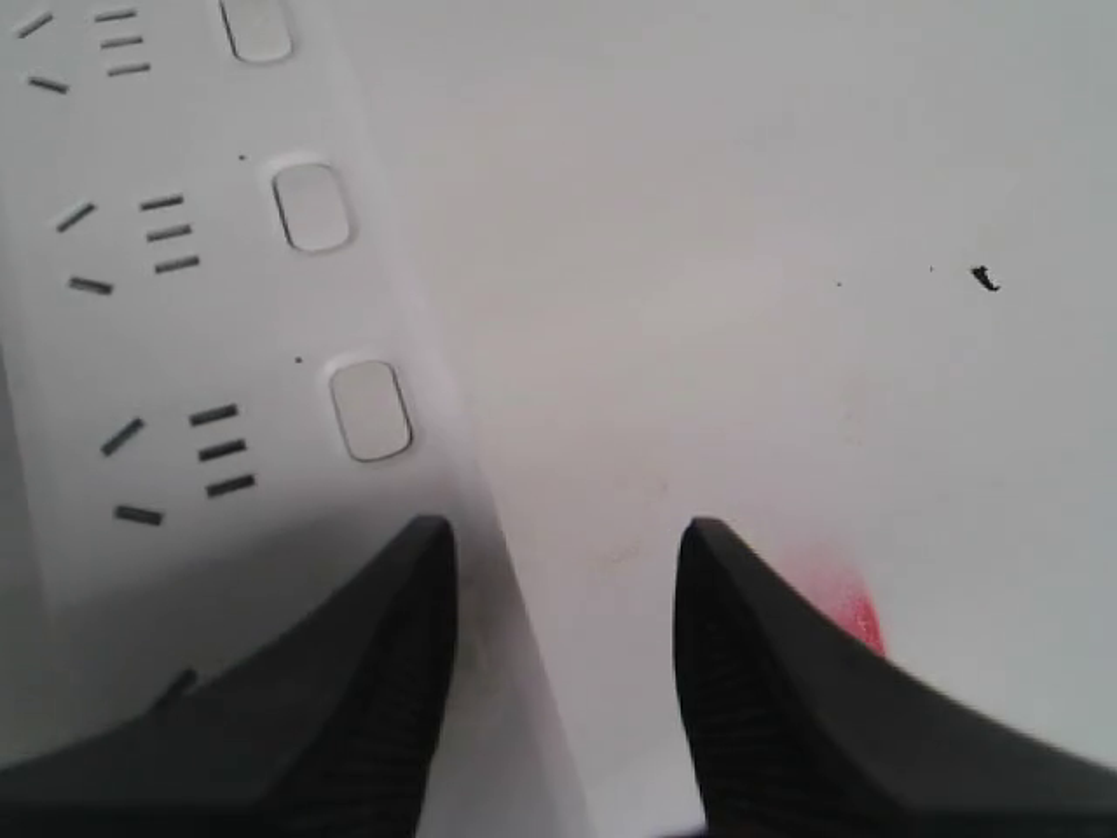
Question: the switch broader than 30 millimeters
(Y/N)
Answer: N.

Question: Give the depth of the strip relative to the camera. I need it in mm. Roughly is fine.
Answer: 151 millimeters.

Question: Say how far the switch at (369, 411) is from the strip at (157, 348). I need it in mm. Roughly is fine.
Answer: 38 millimeters.

Question: Roughly how long would you say the switch is? I need it in mm. Roughly is fine.
Answer: 19 millimeters.

